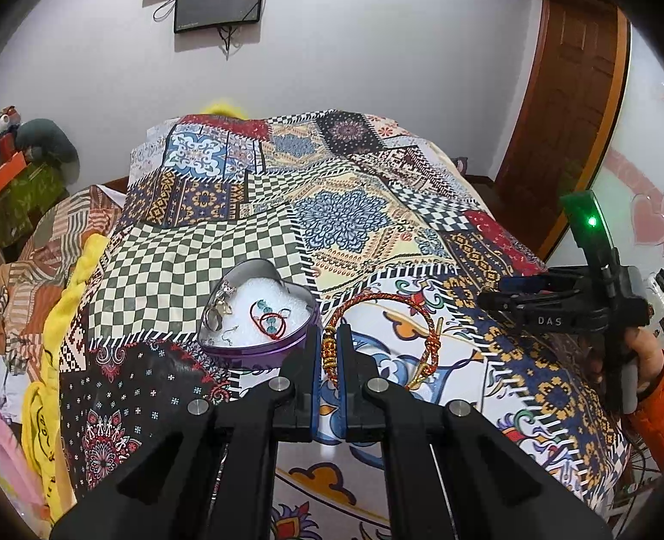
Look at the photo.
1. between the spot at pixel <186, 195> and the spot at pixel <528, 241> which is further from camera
spot at pixel <528, 241>
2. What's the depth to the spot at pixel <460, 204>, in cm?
42
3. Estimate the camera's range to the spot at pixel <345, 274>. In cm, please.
27
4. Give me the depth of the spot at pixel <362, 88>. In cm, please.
118
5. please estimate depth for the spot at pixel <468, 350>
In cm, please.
18
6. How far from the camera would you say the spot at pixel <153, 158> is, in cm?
40
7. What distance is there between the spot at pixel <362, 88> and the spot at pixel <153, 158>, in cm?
120
